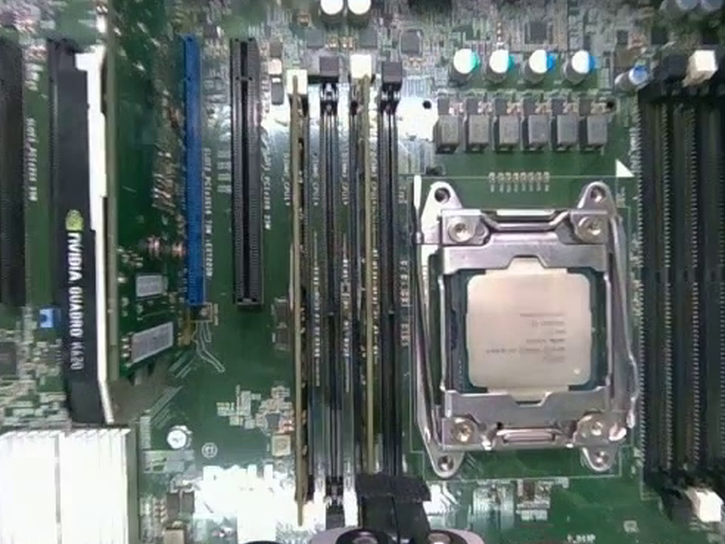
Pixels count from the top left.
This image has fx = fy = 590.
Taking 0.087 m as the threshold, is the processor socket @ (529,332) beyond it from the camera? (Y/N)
Y

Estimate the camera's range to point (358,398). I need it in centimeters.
20 cm

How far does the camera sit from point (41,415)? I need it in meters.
0.20 m

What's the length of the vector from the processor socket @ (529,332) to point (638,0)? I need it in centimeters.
13 cm

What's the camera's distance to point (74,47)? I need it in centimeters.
20 cm

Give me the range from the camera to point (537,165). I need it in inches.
8 in

